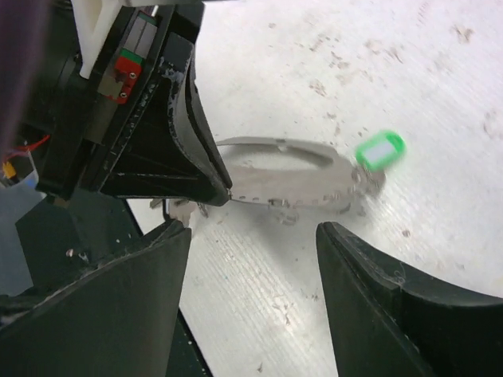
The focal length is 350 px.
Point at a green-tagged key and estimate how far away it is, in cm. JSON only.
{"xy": [381, 150], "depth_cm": 29.6}
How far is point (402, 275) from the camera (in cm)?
8.5
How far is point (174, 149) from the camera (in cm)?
17.6
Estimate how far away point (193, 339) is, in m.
0.298
